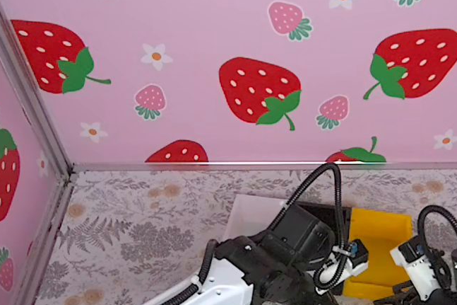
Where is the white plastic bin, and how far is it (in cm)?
(252, 211), 108.4 cm
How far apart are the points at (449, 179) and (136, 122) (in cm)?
74.0
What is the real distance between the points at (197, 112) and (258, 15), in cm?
26.5
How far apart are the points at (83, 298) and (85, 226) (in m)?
0.187
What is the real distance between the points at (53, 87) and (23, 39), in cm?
11.6
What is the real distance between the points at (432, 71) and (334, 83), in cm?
20.7
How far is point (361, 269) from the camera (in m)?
0.763
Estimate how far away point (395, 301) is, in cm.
79.7
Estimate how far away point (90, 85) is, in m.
1.091
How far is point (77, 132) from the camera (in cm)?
119.5
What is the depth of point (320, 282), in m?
0.724
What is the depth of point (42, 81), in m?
1.087
